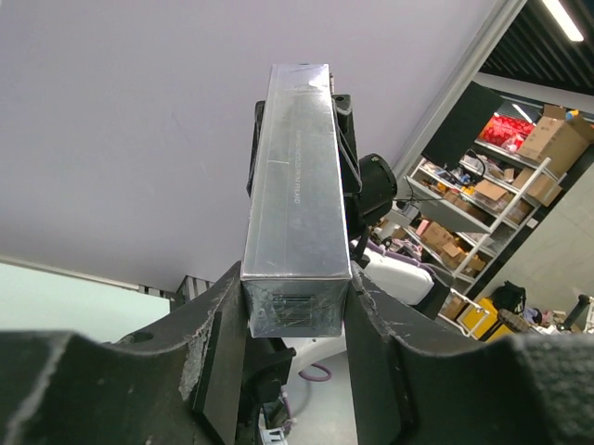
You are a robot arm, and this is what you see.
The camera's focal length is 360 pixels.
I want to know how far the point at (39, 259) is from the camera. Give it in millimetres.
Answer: 625
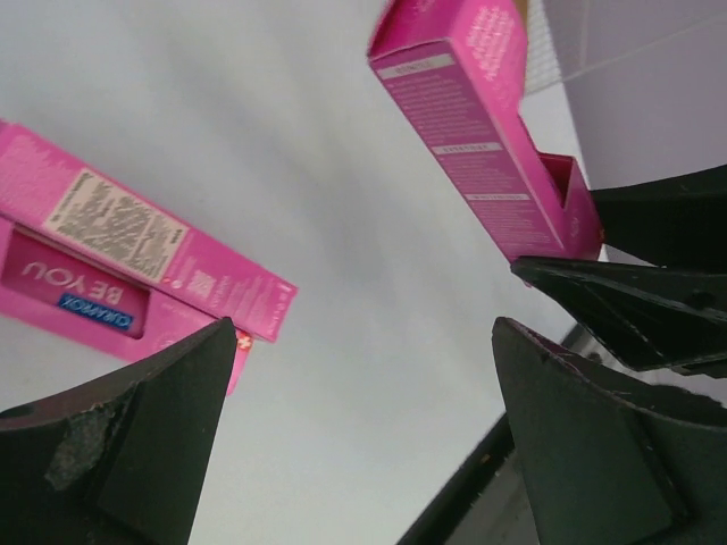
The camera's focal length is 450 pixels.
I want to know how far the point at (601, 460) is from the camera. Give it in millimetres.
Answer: 81
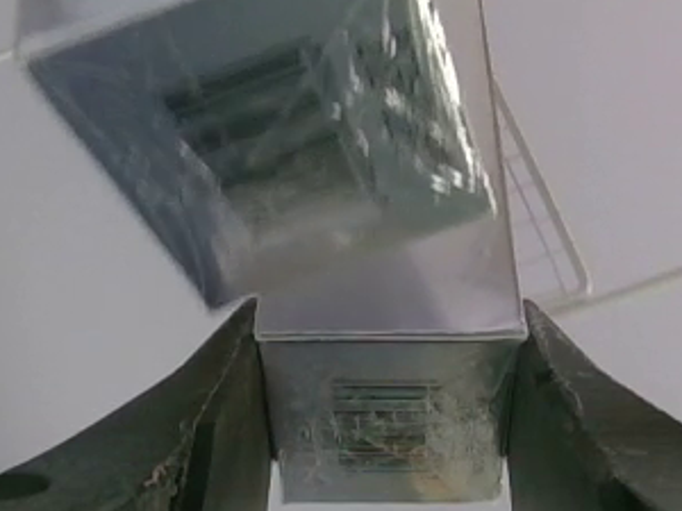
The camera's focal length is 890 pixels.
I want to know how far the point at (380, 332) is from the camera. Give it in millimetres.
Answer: 120
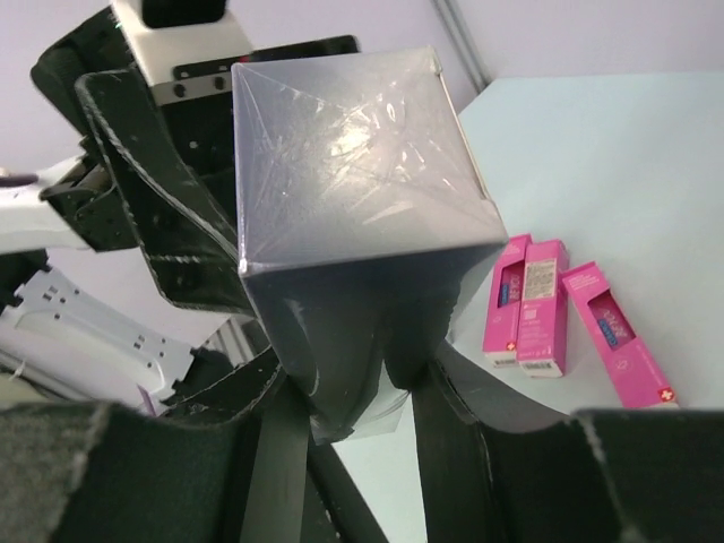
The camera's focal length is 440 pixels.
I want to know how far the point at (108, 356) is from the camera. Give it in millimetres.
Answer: 505
